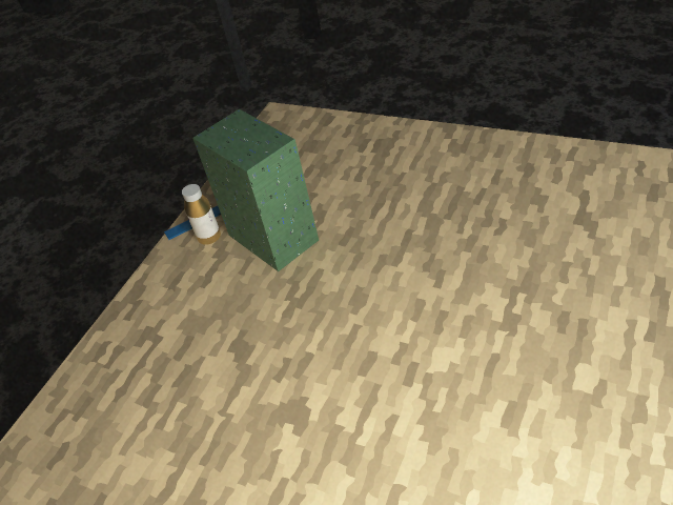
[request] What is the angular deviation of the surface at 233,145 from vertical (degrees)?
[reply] 90 degrees
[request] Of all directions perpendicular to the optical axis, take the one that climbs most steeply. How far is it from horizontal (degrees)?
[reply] 45 degrees
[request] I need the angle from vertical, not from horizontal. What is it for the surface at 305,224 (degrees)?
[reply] 0 degrees
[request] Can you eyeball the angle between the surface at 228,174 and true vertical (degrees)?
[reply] 0 degrees
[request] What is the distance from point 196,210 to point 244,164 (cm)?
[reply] 19 cm
